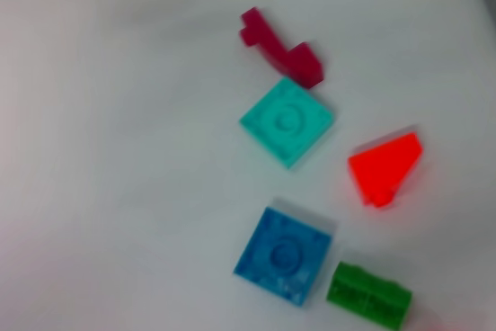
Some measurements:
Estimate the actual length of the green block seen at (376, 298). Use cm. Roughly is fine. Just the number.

3

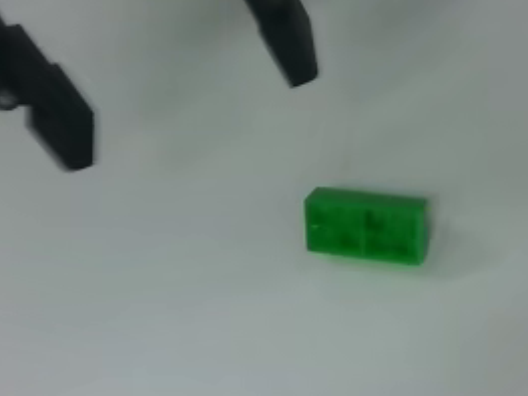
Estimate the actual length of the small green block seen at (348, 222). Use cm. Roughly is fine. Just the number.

3

